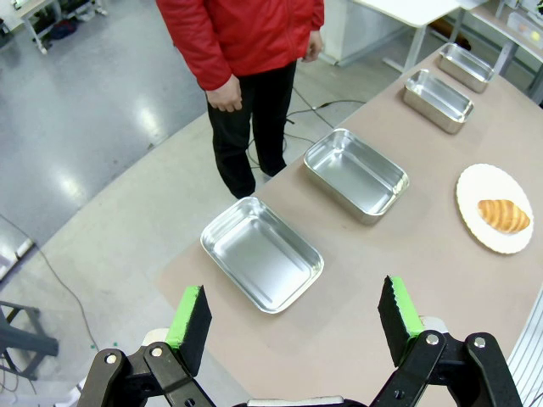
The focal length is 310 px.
Depth estimate for the end pan at column 264, row 253, please. [feet] Format: JSON
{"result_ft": 1.7}
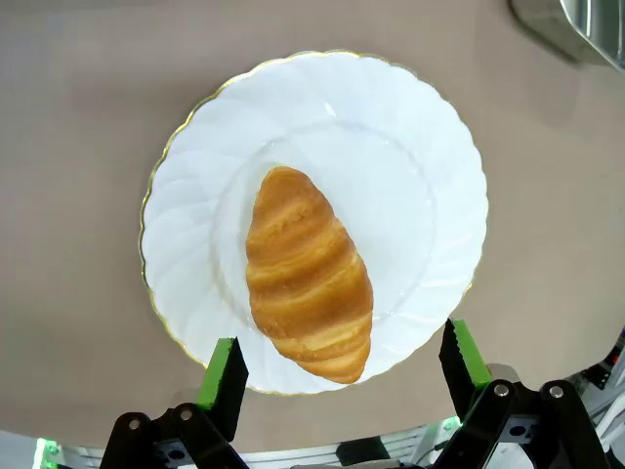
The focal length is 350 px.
Depth estimate for the golden-brown ridged croissant at column 308, row 275, please. [feet] Format: JSON
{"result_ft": 0.6}
